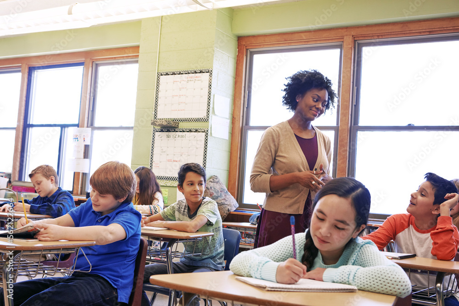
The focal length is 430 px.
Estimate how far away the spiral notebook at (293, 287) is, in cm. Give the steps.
Edges: (246, 283), (356, 287)
True span ≈ 26.5 cm
Apparent span = √((356 - 246)² + (287 - 283)²) = 110 px
Depth = focal length × true span / apparent span = 430 × 26.5 / 110 = 103.6 cm
